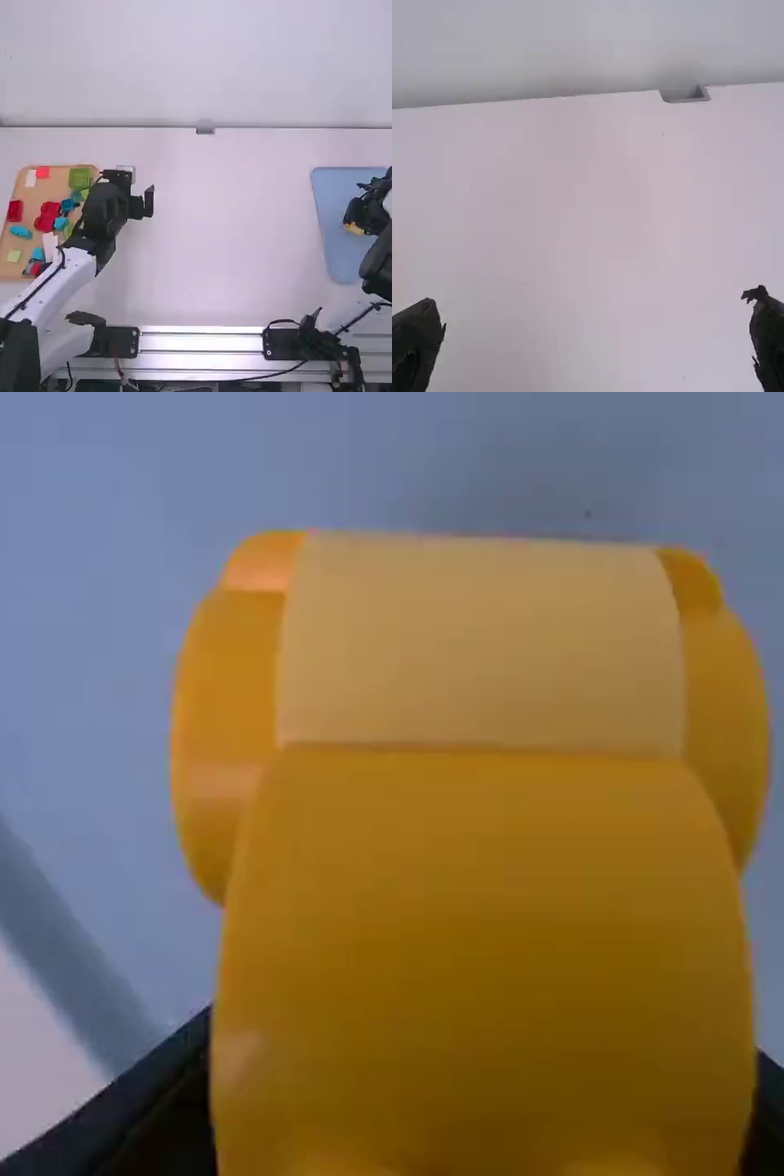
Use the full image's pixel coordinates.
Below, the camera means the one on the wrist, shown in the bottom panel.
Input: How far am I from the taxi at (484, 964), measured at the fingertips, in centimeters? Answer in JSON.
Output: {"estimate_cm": 4.4}
